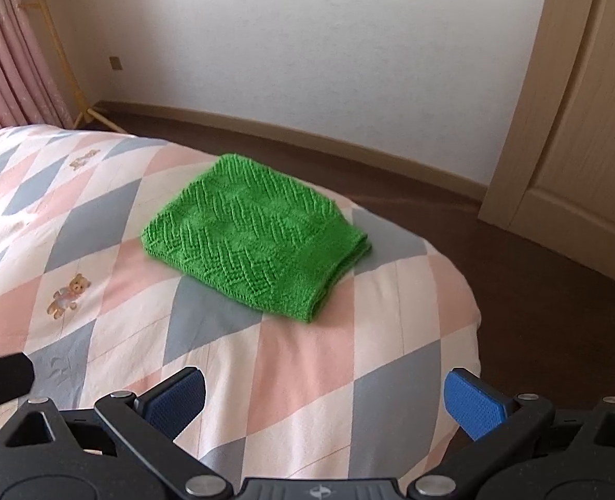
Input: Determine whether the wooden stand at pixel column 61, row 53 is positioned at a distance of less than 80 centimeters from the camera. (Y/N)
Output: N
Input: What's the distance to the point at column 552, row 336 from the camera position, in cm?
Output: 101.4 centimeters
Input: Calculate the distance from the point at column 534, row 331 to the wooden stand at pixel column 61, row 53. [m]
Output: 2.307 meters
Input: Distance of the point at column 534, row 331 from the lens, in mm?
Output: 1031 millimeters
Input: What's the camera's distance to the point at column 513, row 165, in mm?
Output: 1114 millimeters
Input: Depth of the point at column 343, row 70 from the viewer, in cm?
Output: 127.4 centimeters
